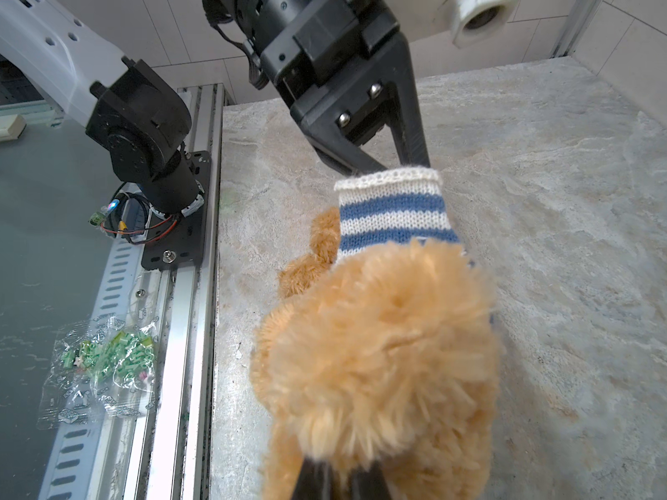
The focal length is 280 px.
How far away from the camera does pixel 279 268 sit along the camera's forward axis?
13.40 inches

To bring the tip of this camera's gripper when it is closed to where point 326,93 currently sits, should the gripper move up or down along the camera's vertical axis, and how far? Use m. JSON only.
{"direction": "up", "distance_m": 0.133}

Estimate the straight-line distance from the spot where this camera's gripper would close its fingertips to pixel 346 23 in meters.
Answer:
0.164

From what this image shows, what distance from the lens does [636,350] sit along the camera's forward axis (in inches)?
10.79

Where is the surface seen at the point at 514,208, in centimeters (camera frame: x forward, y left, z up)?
(38.2, -24.3, 5.0)

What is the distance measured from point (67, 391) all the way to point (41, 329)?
3.52 inches

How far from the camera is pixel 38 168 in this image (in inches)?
18.11

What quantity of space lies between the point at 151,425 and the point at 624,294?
0.505 metres

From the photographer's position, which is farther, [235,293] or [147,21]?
[147,21]

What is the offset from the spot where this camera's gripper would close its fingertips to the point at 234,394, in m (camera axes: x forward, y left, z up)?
(0.173, 0.094, -0.075)

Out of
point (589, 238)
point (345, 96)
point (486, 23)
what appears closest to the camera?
point (345, 96)

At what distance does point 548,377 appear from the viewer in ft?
0.860

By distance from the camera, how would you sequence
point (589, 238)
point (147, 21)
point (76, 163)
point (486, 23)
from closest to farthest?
point (486, 23), point (589, 238), point (76, 163), point (147, 21)

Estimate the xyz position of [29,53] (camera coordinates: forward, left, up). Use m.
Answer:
(0.234, 0.241, 0.146)

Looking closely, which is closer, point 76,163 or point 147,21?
point 76,163

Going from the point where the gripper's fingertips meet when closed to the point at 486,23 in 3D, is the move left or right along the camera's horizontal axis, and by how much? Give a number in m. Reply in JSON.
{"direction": "right", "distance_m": 0.094}

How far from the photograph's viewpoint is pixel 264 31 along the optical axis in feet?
0.566

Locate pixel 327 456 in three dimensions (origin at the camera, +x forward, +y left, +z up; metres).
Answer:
(0.067, 0.001, -0.048)

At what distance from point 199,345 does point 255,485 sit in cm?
13.6

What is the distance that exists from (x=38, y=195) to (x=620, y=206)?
0.823 metres

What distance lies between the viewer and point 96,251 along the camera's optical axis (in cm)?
36.2

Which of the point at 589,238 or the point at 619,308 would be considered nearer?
the point at 619,308

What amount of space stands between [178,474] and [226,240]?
0.778 ft

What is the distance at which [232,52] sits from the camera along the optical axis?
558mm

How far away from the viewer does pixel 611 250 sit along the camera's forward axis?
0.339 m

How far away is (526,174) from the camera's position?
41.8 cm

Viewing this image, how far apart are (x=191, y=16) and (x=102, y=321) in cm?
49.4
